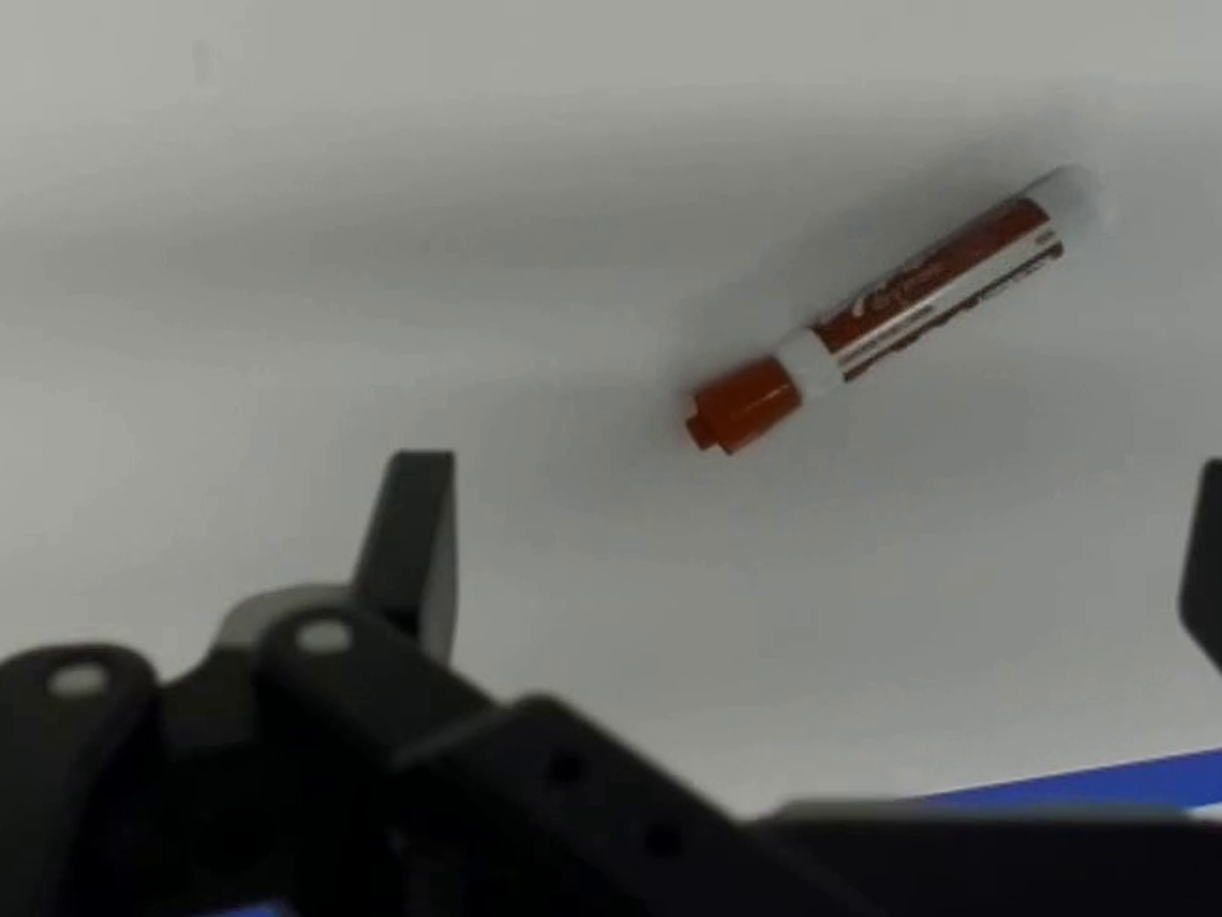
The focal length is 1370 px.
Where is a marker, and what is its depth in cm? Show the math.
Location: (1018, 237)
Opposite edges: (694, 436), (1096, 190)
Size in pixels = sqrt((1096 - 694)^2 + (436 - 190)^2) = 471 px
True size ≈ 12.3 cm
Distance = focal length * true size / size in pixels = 1370 * 12.3 / 471 = 35.8 cm
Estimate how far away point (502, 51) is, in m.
0.306
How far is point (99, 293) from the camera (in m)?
0.304
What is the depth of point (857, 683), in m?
0.402
